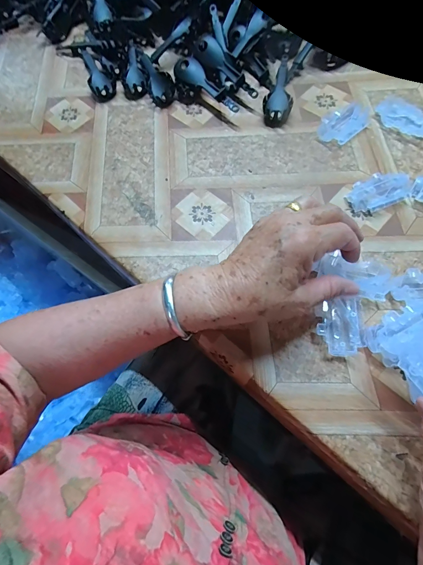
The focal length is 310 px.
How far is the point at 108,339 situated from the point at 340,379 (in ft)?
0.685

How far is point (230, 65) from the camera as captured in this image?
42.6 cm

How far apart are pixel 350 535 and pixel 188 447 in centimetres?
23.5

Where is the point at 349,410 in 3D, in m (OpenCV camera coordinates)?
(0.121, 0.113, 0.275)

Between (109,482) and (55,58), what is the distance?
0.577 m

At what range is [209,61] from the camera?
0.417 metres

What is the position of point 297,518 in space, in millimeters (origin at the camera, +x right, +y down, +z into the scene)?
(115, 315, 417)

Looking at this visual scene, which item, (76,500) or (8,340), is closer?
(76,500)

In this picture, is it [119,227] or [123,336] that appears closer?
[123,336]

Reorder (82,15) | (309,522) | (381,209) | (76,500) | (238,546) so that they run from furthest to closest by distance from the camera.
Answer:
(82,15) → (309,522) → (381,209) → (238,546) → (76,500)

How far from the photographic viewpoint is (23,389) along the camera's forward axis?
0.823 feet

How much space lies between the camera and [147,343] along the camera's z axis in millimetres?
270

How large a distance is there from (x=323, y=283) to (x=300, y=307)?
31 mm

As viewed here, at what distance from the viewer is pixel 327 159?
1.253ft

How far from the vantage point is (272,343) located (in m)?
0.303

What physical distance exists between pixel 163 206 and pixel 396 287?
0.266 meters

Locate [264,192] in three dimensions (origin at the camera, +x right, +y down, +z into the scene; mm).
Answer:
(63, -106, 371)

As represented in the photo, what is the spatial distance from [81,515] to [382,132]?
489mm

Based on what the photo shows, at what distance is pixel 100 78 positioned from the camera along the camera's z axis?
0.451 m

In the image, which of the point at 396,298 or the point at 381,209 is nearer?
the point at 396,298

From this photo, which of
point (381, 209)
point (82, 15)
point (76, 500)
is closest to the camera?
point (76, 500)

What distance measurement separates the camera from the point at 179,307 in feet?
0.817

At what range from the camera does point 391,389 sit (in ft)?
0.906
